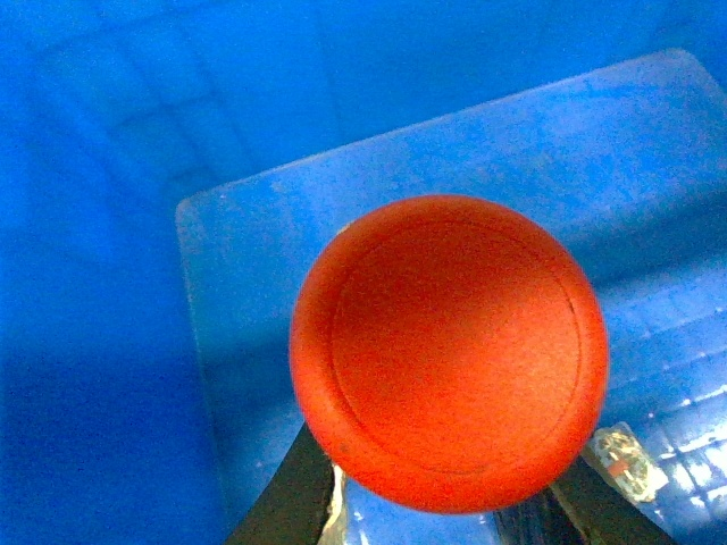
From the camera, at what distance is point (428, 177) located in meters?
0.316

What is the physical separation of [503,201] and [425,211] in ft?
0.858

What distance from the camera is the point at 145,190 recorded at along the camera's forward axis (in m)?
0.279

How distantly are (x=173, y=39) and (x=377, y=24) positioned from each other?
0.104m

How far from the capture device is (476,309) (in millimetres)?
62

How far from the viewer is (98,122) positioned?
23.8 centimetres

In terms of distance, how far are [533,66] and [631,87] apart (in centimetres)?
8.2

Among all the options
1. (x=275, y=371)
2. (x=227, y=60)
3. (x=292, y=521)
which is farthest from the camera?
(x=275, y=371)

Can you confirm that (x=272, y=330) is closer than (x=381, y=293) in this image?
No

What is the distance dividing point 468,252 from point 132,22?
0.220 meters

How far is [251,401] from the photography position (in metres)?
0.270

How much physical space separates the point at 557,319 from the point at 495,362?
10 millimetres

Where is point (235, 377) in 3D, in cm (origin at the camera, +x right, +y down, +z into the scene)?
(-8.2, 5.9, 27.6)

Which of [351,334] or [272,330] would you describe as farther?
[272,330]

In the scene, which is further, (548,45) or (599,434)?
(548,45)

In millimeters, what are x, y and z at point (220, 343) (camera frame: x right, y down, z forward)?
(-94, 39, 285)

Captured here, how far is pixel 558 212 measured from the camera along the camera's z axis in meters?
0.304

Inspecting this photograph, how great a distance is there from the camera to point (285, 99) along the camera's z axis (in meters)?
0.269

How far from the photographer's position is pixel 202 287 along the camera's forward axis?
0.979ft

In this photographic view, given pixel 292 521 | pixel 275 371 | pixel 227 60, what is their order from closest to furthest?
1. pixel 292 521
2. pixel 227 60
3. pixel 275 371

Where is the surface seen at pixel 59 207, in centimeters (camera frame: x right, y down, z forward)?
(-13.4, -3.2, 19.5)

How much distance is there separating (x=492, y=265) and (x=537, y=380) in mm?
17

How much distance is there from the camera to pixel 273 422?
10.44 inches
